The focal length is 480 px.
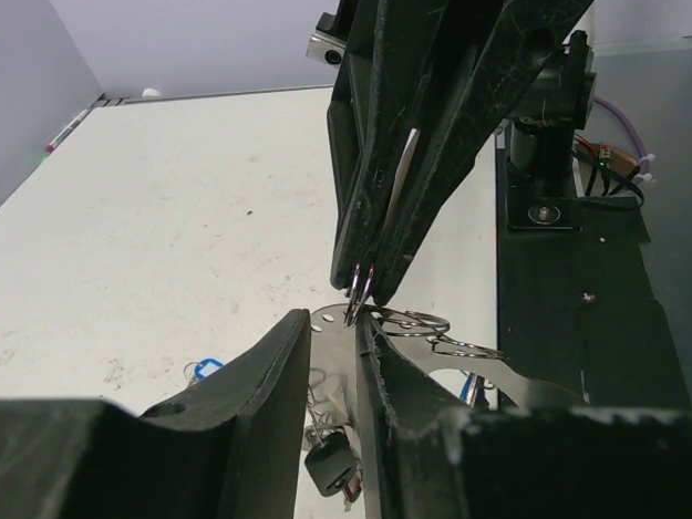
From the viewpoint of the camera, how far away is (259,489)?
6.6 cm

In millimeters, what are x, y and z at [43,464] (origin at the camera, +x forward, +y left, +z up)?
(31, 20, -13)

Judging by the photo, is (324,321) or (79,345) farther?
(79,345)

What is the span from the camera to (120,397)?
1.438ft

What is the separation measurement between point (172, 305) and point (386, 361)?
0.449 meters

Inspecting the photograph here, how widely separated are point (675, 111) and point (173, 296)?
622 mm

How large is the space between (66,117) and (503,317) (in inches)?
33.60

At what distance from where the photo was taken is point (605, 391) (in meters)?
0.357

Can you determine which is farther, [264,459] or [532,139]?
[532,139]

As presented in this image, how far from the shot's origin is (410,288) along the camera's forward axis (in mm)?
463

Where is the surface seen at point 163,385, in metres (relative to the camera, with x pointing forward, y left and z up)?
(0.437, 0.167, -0.116)

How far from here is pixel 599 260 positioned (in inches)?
17.28

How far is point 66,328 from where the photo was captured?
0.512 metres

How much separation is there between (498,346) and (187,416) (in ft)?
1.208

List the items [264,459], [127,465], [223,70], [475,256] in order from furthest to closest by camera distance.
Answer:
[223,70], [475,256], [264,459], [127,465]

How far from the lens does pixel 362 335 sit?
4.65 inches

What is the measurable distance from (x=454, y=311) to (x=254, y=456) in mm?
390

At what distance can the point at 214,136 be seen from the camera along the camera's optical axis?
730 millimetres

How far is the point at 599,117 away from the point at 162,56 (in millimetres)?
727

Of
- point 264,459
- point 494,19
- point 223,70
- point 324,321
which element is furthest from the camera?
point 223,70

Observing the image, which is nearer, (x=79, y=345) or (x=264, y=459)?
(x=264, y=459)

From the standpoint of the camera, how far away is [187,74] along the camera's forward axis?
88.2 cm

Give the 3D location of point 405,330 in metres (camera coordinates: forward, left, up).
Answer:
(0.149, -0.019, -0.022)
